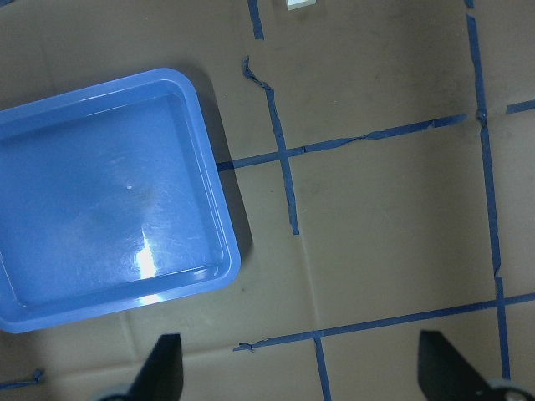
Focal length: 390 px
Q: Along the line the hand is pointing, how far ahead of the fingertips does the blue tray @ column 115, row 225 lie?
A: 13.0 inches
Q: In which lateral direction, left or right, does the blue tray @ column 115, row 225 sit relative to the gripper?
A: left
